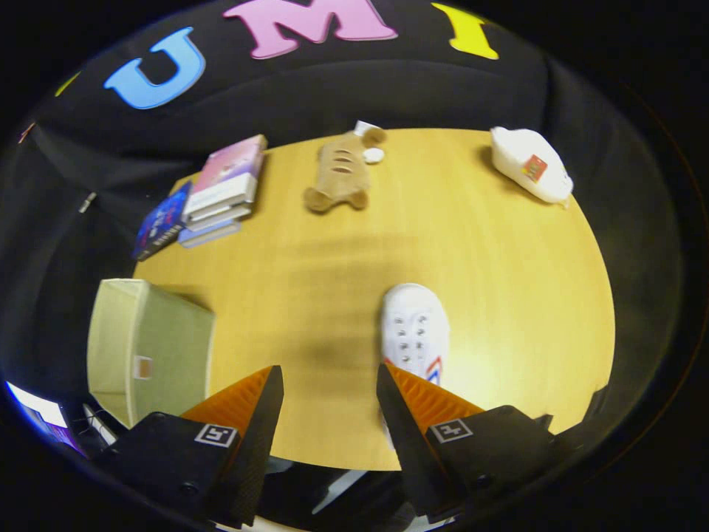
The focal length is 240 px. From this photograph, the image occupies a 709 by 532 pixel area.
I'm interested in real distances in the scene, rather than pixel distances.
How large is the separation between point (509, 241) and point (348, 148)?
357mm

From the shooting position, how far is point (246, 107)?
49.6 centimetres

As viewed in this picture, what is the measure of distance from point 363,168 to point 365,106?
0.330 m

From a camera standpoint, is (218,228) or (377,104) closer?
(218,228)

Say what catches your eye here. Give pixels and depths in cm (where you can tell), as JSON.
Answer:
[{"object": "pale green storage box", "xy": [151, 348], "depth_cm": 22.5}, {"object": "white lace-up shoe", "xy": [415, 329]}, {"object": "wooden table", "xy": [501, 274], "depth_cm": 31.1}, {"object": "brown plush toy", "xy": [340, 173], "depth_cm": 40.0}]

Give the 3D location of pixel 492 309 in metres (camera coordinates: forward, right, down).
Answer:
(0.292, 0.192, 0.065)

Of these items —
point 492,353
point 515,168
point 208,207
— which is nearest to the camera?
point 492,353

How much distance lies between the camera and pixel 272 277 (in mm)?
395

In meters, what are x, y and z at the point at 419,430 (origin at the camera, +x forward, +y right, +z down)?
(0.071, 0.028, 0.072)

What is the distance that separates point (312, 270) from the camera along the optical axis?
384 mm

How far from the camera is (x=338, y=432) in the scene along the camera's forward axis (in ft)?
0.823

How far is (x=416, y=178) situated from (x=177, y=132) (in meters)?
0.763

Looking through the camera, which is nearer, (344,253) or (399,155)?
(344,253)

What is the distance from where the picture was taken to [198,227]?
44.6 cm

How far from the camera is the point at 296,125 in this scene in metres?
0.586

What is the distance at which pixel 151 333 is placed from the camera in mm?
230

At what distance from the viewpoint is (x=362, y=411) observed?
0.262 meters

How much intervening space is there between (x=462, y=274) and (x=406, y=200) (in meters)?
0.180
